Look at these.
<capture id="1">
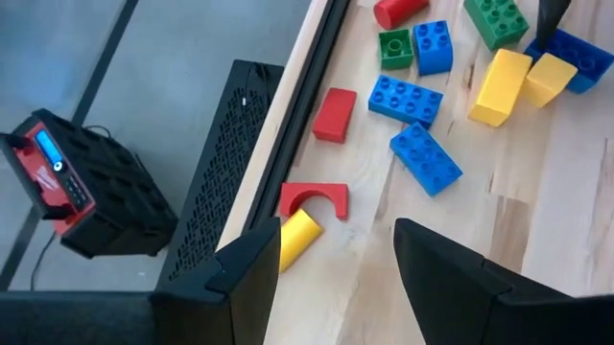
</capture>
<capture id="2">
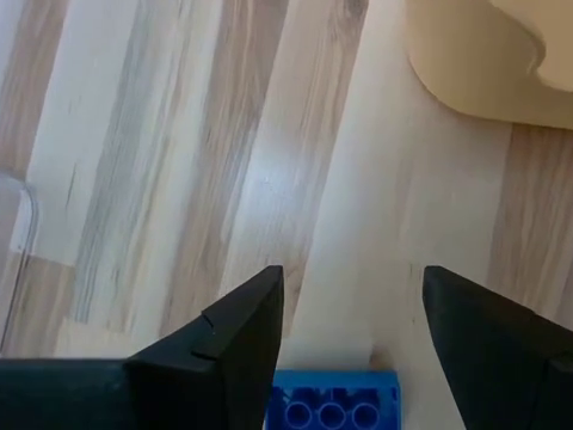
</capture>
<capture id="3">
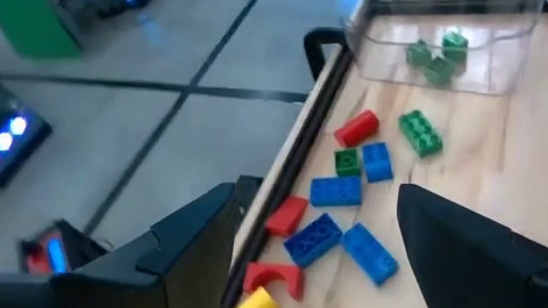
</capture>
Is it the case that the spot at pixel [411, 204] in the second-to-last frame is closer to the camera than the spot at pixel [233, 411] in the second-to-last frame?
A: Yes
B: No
B
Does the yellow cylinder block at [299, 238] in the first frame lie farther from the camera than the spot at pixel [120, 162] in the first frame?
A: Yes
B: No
B
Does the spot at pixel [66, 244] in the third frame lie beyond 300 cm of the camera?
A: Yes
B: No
B
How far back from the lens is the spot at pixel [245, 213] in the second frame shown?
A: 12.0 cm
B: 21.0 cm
B
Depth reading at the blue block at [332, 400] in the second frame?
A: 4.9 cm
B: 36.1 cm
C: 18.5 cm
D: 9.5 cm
C
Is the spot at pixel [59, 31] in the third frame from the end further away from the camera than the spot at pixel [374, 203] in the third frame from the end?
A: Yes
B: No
A
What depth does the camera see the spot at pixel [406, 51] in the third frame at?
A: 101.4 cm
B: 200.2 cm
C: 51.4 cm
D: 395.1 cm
C
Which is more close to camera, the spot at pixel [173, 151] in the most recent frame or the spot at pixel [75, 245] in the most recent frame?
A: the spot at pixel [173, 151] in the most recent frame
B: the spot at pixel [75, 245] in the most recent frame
B
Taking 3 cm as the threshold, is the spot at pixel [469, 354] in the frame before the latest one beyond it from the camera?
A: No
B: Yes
B
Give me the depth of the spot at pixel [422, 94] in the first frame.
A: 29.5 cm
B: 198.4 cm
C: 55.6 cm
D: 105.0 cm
A
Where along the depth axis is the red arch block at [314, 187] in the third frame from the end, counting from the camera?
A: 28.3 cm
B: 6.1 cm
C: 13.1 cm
A
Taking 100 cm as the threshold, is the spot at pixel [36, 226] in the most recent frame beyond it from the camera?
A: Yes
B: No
A
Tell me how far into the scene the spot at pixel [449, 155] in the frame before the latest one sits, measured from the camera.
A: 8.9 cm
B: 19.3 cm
B
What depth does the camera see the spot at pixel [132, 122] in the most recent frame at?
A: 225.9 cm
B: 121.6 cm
A
